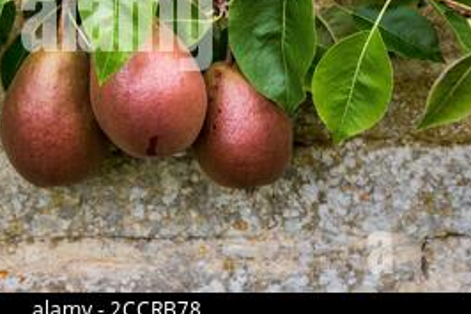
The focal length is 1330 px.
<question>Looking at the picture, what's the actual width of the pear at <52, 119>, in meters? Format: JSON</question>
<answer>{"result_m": 0.06}</answer>
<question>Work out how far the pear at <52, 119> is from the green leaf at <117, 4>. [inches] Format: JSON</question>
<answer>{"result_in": 4}</answer>
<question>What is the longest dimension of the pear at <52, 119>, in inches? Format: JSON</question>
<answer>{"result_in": 3}</answer>
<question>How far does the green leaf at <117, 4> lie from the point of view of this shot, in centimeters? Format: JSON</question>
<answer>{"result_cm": 80}</answer>
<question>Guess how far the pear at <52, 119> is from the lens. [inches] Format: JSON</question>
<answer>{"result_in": 34}</answer>
